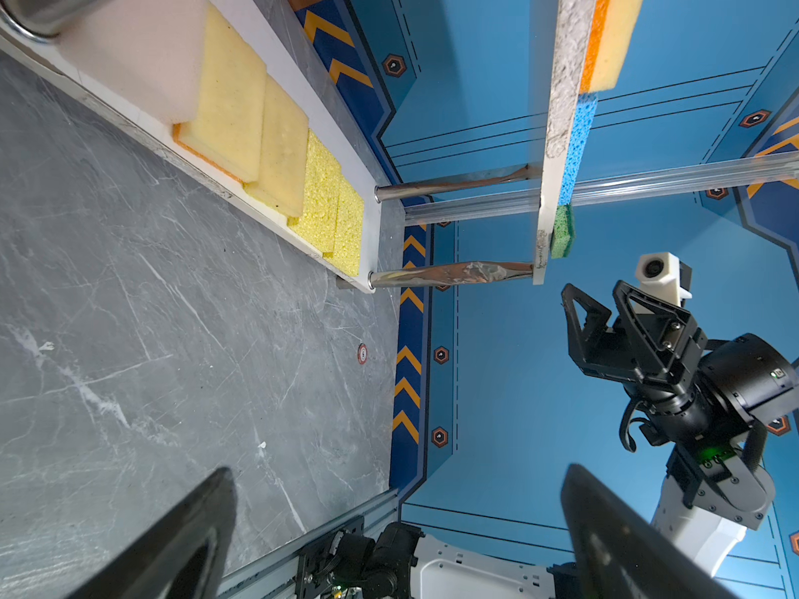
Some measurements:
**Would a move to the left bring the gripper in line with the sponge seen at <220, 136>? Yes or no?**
Yes.

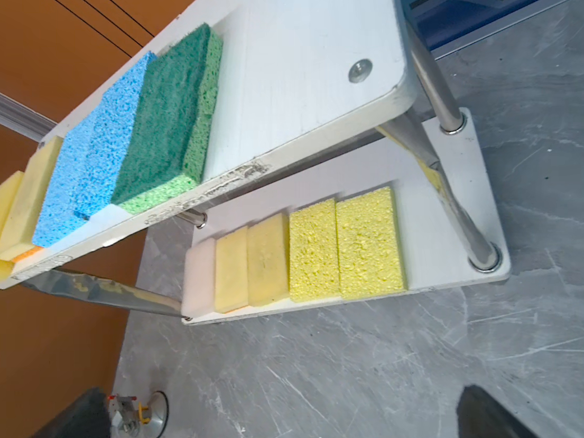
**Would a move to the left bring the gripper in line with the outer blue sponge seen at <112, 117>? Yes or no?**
Yes.

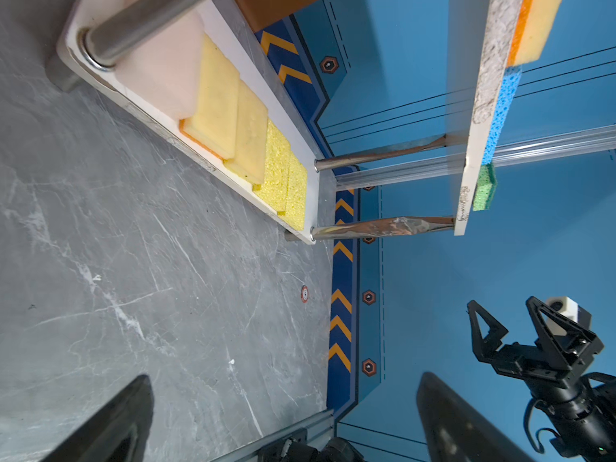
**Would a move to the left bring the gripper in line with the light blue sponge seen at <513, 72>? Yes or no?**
No.

